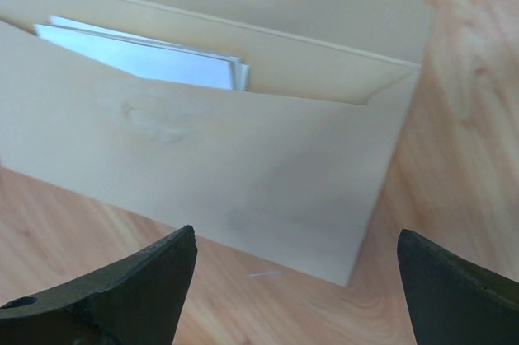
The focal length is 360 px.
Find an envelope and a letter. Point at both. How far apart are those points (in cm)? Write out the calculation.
Envelope: pixel (191, 174), depth ≈ 17.6 cm
Letter: pixel (150, 59), depth ≈ 15.1 cm
Difference in the image plane ≈ 4.9 cm
Depth difference = 17.6 − 15.1 = 2.5 cm
Distance = √(difference in the image plane² + depth difference²) = √(4.9² + 2.5²) = 5.5 cm
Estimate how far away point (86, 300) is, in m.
0.075
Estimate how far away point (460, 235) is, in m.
0.148
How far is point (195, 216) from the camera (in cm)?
19.0
